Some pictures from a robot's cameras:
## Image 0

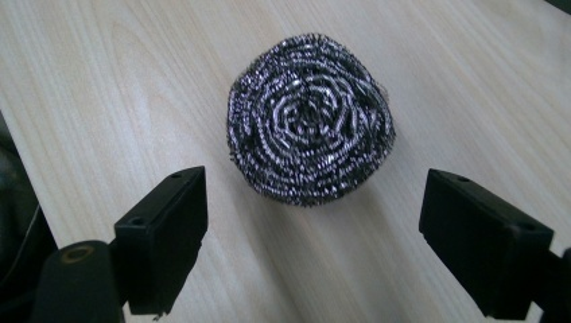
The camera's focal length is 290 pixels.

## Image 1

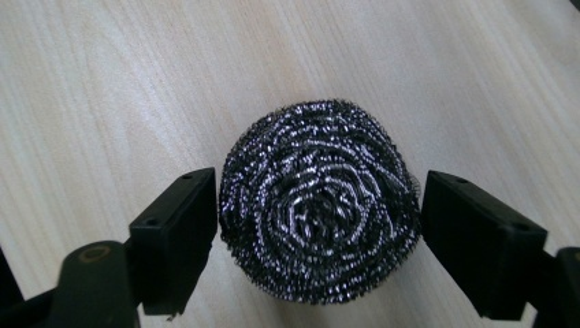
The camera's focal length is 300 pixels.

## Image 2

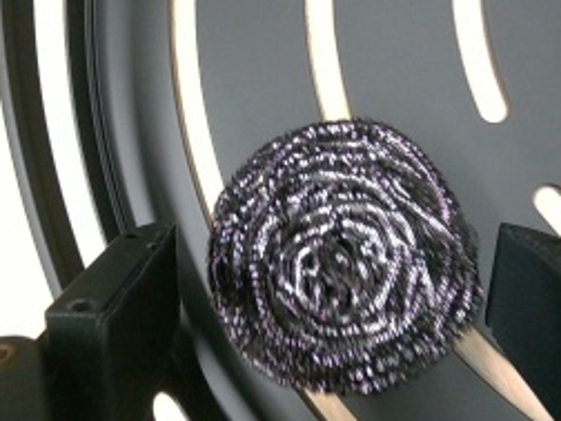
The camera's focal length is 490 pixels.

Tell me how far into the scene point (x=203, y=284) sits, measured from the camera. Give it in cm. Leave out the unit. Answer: 14.0
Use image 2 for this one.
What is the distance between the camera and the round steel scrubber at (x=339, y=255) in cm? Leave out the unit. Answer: 9.4
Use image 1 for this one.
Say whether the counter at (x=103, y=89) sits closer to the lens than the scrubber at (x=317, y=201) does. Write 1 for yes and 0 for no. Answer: 0
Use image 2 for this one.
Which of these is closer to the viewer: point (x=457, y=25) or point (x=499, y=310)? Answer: point (x=499, y=310)
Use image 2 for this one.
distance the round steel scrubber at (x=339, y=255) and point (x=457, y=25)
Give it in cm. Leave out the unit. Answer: 7.9
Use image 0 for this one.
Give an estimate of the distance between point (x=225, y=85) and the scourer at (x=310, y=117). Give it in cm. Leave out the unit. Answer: 6.2
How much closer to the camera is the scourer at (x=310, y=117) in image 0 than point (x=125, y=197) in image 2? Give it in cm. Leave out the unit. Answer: 5.0
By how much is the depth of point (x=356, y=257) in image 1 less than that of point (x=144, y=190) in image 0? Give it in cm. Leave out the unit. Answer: 5.6
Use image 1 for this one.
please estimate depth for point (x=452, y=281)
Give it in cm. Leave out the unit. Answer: 11.6
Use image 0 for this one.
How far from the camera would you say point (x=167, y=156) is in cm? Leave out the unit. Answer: 13.6
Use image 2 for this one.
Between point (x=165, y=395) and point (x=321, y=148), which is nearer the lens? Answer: point (x=321, y=148)
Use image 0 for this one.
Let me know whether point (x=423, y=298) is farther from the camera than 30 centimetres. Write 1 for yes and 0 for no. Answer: 0
